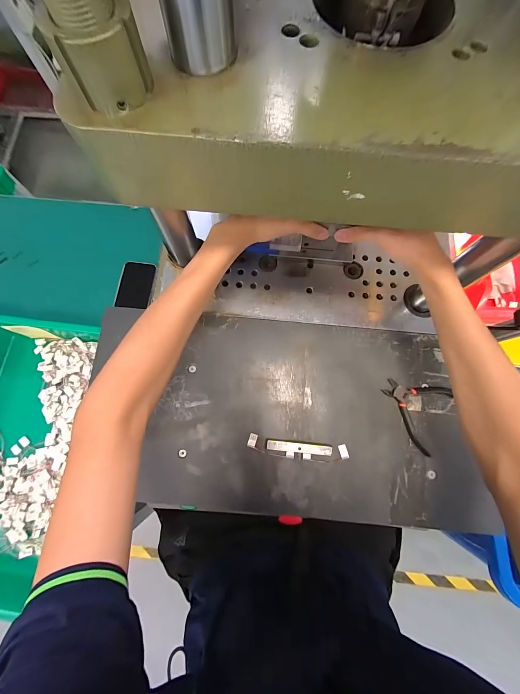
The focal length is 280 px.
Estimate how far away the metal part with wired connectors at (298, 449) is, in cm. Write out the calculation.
Edge pixels: (246, 443), (349, 455)
Actual size: about 15.6 cm
Apparent size = sqrt((349 - 246)^2 + (455 - 443)^2) = 104 px
Depth = focal length * actual size / apparent size = 280 * 15.6 / 104 = 42.0 cm
